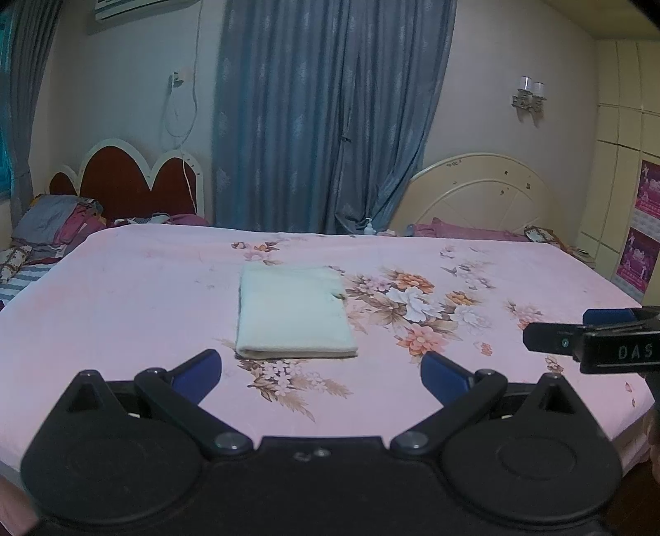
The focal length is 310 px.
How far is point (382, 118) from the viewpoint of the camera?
1723 mm

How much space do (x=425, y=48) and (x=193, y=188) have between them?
179.6cm

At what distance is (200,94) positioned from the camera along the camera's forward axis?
1.586 metres

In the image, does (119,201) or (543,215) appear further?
(543,215)

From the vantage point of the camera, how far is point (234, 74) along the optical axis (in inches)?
59.63

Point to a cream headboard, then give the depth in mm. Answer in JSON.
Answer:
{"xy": [483, 194], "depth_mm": 1981}

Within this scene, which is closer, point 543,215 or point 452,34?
point 452,34

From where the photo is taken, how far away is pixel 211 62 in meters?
1.499

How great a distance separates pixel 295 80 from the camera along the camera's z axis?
5.121ft

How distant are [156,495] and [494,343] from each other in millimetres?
573

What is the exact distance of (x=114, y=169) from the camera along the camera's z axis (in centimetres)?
164.4

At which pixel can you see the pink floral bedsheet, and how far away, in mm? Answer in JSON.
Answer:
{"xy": [124, 313], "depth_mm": 472}

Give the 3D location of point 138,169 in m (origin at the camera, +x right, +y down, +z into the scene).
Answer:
(-1.237, -0.736, 1.682)

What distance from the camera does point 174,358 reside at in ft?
1.316

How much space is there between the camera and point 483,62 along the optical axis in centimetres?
155.0

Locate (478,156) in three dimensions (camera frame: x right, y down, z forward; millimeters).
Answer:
(1108, -879, 1864)

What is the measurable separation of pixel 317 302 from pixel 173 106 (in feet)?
6.064

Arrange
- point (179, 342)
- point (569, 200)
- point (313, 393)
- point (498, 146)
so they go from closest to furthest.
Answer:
point (313, 393)
point (179, 342)
point (498, 146)
point (569, 200)

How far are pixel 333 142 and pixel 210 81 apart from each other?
2.986ft

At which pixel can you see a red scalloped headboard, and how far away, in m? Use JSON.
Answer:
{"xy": [124, 182], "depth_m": 1.686}
